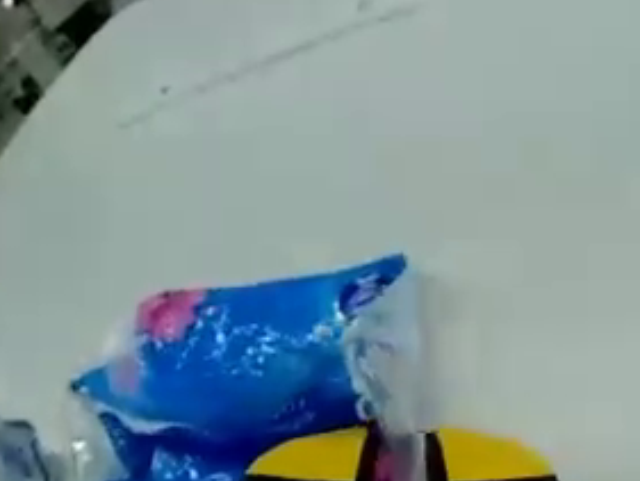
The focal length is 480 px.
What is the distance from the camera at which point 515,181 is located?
0.572 feet

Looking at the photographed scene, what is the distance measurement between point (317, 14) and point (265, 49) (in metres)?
0.052

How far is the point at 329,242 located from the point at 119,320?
12.8cm

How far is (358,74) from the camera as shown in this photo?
0.905ft

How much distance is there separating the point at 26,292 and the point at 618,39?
0.430 meters

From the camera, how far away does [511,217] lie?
166 millimetres

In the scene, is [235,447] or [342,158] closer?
[235,447]

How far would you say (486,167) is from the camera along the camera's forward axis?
0.186 metres

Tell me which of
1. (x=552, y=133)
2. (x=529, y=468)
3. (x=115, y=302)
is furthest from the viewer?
(x=115, y=302)

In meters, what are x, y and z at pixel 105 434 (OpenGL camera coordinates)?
(-0.088, -0.078, -0.170)

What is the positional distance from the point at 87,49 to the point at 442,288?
95.5cm

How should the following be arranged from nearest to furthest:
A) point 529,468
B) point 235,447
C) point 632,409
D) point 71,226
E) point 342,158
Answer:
point 529,468 → point 632,409 → point 235,447 → point 342,158 → point 71,226

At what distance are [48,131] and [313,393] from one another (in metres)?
0.631

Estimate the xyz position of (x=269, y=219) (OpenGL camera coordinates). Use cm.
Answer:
(-2.4, 1.0, -23.2)

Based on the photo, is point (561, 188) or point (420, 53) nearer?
point (561, 188)

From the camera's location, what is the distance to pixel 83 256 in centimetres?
31.0

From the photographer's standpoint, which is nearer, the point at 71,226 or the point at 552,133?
the point at 552,133

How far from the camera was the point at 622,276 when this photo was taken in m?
0.131

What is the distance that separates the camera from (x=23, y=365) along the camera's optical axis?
271mm

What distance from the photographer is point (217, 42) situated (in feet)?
1.442

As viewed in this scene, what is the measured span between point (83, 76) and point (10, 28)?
4.128m

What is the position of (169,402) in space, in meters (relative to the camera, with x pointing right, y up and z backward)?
(-0.055, -0.058, -0.161)

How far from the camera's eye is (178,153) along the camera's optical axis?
32.4cm
